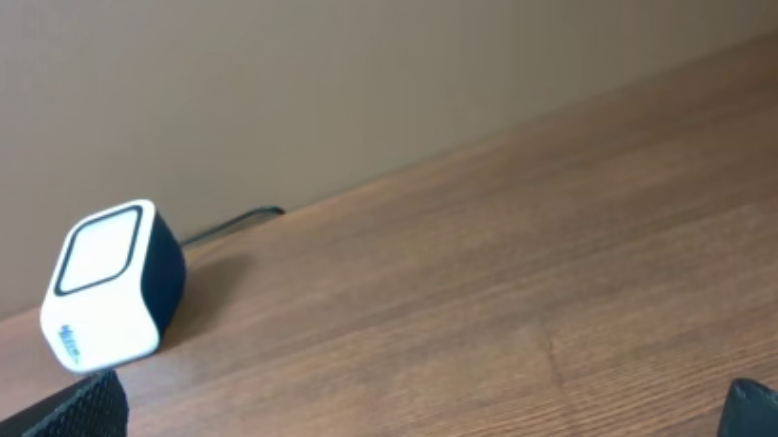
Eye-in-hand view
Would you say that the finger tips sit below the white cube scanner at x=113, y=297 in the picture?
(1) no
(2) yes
(2) yes
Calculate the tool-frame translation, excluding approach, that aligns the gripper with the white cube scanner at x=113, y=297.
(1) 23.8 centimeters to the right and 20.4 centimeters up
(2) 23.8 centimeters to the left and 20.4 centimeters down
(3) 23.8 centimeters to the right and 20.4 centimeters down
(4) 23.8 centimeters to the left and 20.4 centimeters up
(2) 23.8 centimeters to the left and 20.4 centimeters down
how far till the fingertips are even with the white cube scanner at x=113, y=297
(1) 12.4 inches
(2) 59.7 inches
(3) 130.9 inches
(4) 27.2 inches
(1) 12.4 inches
